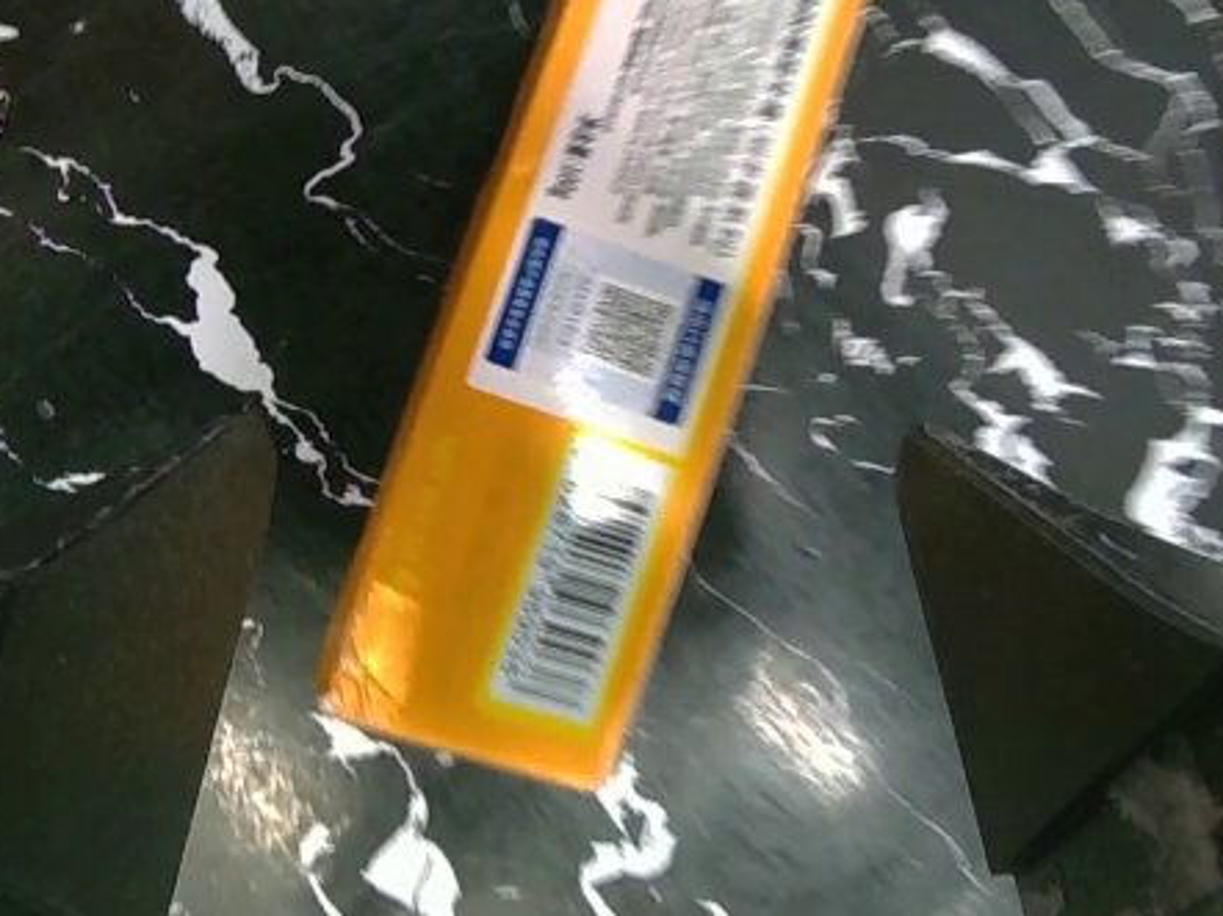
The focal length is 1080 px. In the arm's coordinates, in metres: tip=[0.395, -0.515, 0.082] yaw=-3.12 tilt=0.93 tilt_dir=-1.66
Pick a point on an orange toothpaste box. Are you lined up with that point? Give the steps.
Orange toothpaste box: pixel (504, 607)
Where the gripper would land if it went straight down: (571, 445)
Offset right in the picture ≈ -0.010 m
Offset up in the picture ≈ -0.025 m
Picture right, in the arm's axes = (cos(yaw), sin(yaw)) = (cos(-3.12), sin(-3.12)) = (-1.000, -0.022)
Picture up, in the arm's axes = (-sin(yaw), cos(yaw)) = (0.022, -1.000)
Move = offset right × picture right + offset up × picture up = -0.010 × (-1.000, -0.022) + (-0.025) × (0.022, -1.000) = (0.009, 0.025) m
New position = tip + move = (0.395, -0.515) + (0.009, 0.025) = (0.404, -0.490) m
Length of the move = √(0.009² + 0.025²) = 0.027 m
Lined up (within 0.02 m)? 0.027 ≥ 0.02, so no
